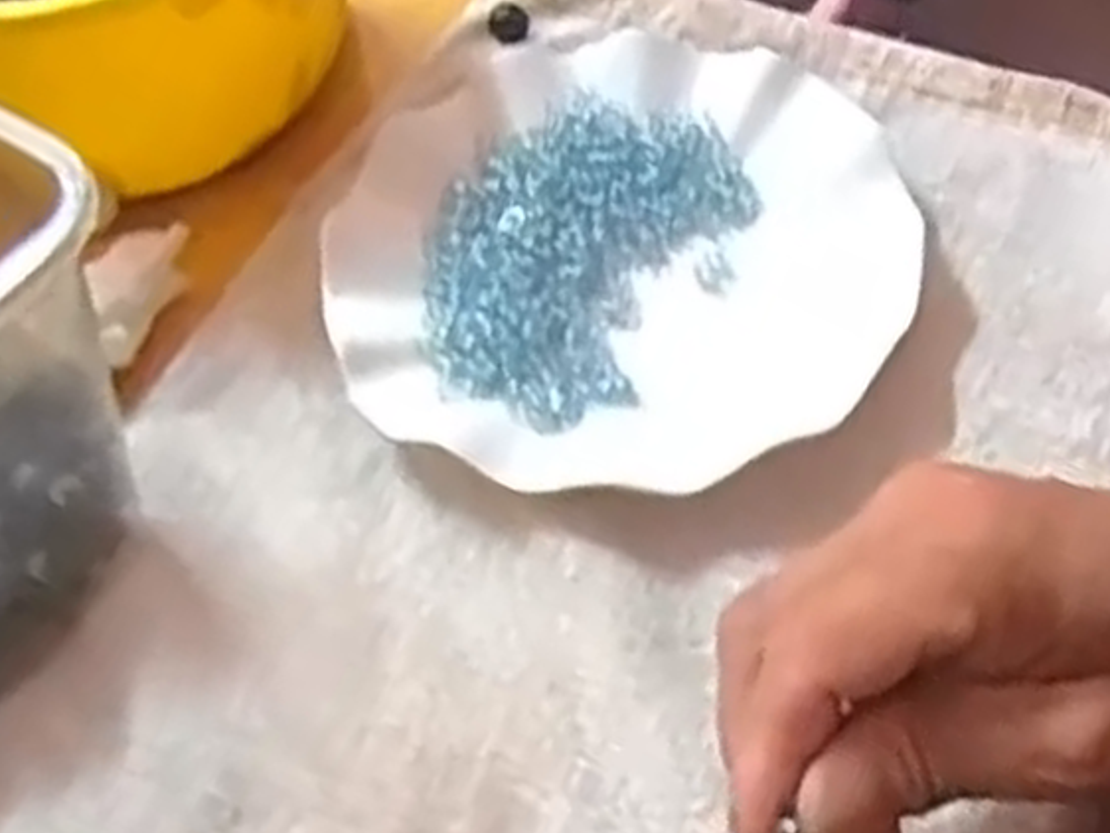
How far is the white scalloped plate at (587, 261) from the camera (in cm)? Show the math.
Edge pixels: (320, 261), (925, 261)
True size ≈ 19.7 cm
Apparent size = 925 − 320 = 605 px
Focal length ≈ 1530 px
Depth = focal length × true size ÷ apparent size = 1530 × 19.7 ÷ 605 = 49.8 cm
